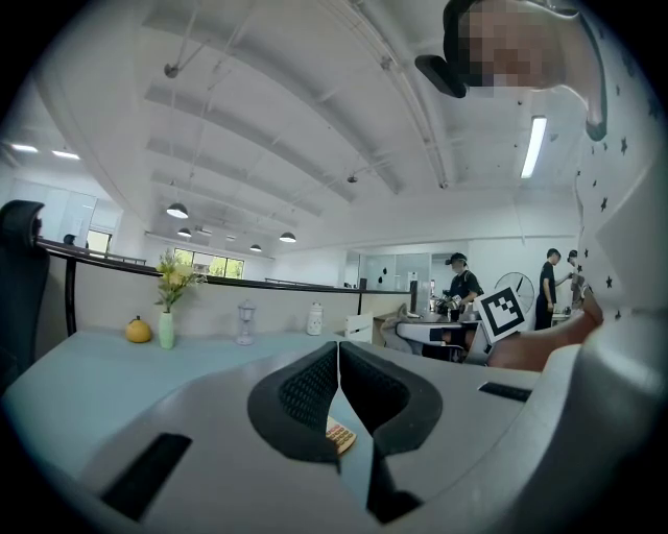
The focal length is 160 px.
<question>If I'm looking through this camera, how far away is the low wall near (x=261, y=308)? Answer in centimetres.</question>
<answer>approximately 74.6 centimetres</answer>
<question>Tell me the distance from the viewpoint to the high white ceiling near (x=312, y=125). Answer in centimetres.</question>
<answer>approximately 223.7 centimetres</answer>
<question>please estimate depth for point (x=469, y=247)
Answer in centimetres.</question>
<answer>approximately 260.7 centimetres</answer>
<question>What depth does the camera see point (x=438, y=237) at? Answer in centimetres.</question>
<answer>approximately 307.4 centimetres</answer>
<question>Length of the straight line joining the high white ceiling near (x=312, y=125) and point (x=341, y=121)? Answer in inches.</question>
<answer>approximately 21.2 inches</answer>
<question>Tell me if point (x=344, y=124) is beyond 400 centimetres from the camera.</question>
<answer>no</answer>
